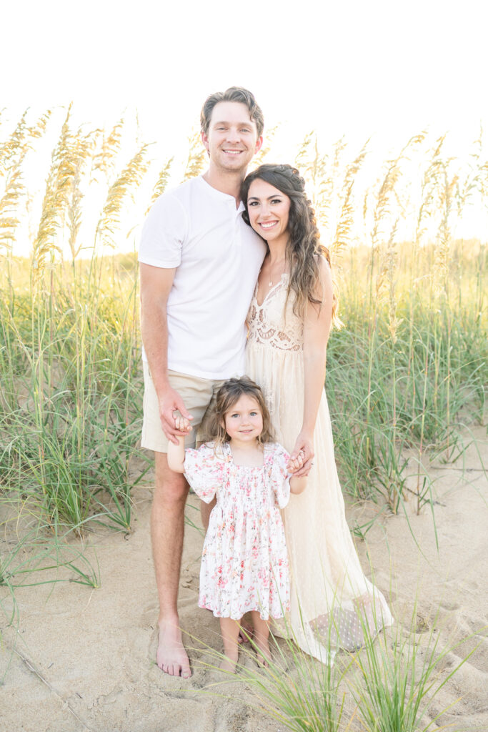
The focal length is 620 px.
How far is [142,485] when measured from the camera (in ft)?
12.5

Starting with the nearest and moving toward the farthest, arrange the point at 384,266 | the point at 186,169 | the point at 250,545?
the point at 250,545, the point at 384,266, the point at 186,169

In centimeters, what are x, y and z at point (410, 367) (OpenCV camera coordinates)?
(118, 1, 436)

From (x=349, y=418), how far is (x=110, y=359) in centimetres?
157

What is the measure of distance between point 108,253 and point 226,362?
1959 millimetres

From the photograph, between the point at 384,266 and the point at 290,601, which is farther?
the point at 384,266

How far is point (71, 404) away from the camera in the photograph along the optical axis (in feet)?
13.4

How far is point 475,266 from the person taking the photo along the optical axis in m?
6.77

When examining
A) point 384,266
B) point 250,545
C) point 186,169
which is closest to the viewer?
point 250,545

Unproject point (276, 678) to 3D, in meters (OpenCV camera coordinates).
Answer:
(0.11, 1.07, 2.11)

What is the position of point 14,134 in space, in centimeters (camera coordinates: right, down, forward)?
(-138, -139, 371)

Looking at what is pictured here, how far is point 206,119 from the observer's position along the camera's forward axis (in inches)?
120

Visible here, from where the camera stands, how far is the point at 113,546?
353cm

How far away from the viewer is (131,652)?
2.86 meters

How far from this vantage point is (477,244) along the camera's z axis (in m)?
7.65

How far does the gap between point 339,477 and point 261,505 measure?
1418mm

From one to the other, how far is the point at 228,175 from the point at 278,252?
0.44m

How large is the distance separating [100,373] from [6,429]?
0.66 m

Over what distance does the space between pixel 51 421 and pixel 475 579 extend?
2.57 metres

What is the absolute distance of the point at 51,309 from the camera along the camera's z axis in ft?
11.4

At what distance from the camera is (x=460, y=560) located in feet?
11.5

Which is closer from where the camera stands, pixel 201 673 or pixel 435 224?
pixel 201 673
